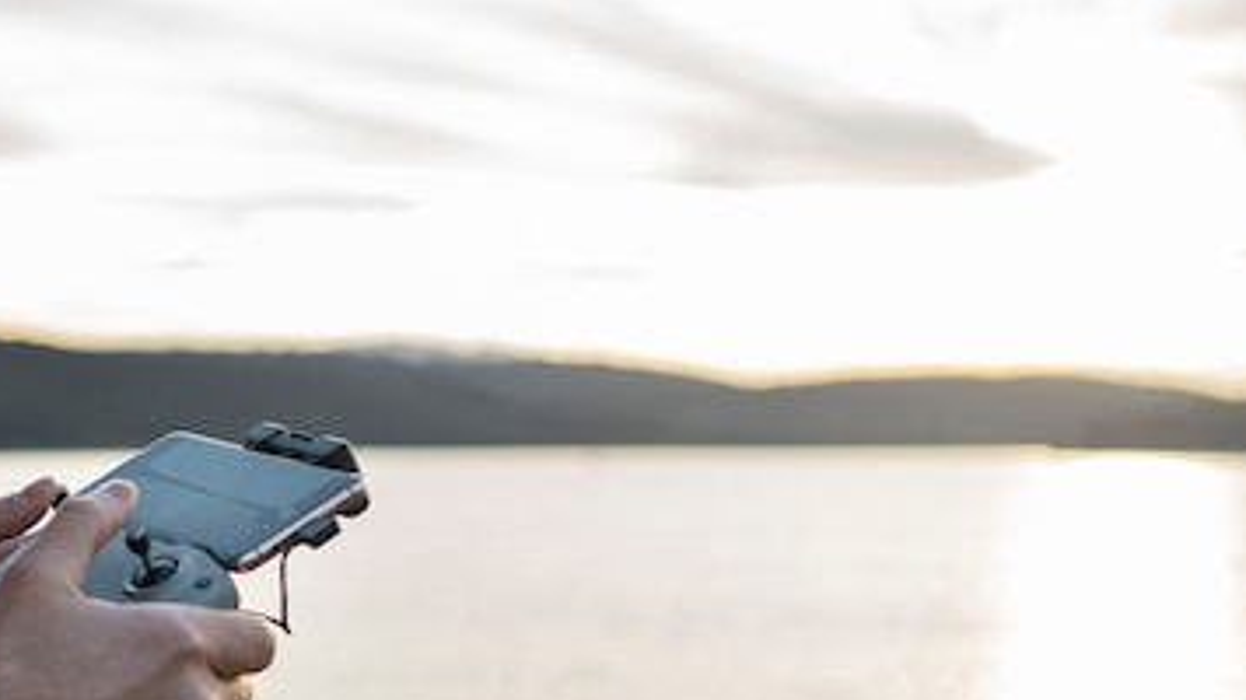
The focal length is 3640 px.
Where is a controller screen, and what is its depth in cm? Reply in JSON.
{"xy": [229, 495], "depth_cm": 127.8}
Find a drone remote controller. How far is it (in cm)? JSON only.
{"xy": [201, 519], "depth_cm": 126.2}
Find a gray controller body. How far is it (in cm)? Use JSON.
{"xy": [106, 579], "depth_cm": 122.2}
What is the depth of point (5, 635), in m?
1.099
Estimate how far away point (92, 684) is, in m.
1.095
